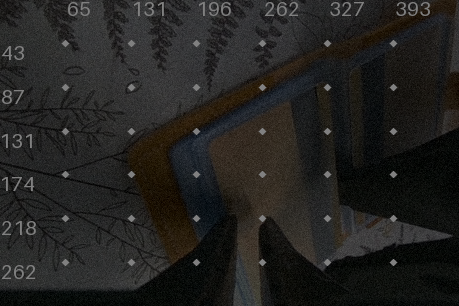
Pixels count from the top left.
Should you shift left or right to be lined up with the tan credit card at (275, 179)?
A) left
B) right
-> B) right
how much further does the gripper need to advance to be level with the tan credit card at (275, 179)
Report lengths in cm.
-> 1.7 centimeters
